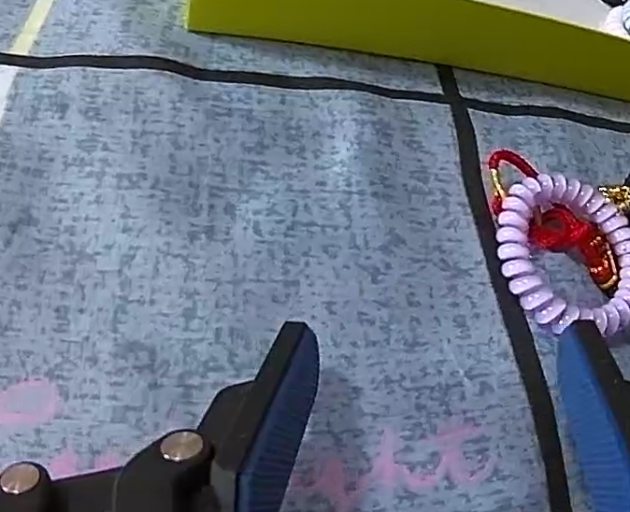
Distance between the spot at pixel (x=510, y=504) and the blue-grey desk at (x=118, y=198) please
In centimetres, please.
12.7 cm
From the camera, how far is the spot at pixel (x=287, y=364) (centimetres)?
10.7 cm
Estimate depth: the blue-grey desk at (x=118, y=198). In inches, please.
6.0 in
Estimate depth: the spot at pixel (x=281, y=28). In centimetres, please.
18.8 cm
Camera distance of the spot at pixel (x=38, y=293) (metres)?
0.134 m
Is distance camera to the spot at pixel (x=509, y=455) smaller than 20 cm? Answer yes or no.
yes
